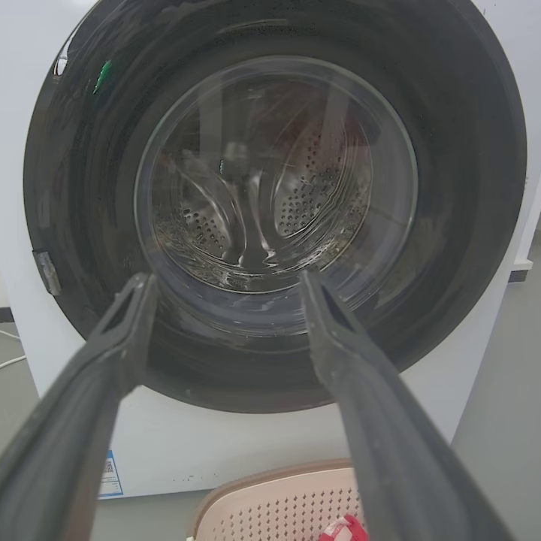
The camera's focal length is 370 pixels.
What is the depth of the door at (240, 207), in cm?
36.5
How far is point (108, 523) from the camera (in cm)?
56.6
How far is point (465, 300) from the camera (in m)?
0.411
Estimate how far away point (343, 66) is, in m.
0.334
